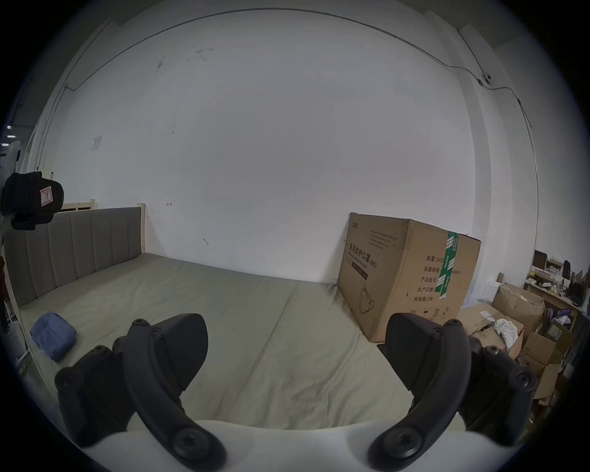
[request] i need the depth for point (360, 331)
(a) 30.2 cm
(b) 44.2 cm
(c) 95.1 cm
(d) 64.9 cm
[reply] (d) 64.9 cm
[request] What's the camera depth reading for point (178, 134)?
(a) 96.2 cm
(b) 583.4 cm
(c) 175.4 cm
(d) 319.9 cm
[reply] (a) 96.2 cm
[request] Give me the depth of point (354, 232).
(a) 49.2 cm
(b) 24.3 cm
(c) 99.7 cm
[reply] (c) 99.7 cm
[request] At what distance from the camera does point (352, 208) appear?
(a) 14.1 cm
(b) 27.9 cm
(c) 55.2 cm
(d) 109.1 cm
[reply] (d) 109.1 cm
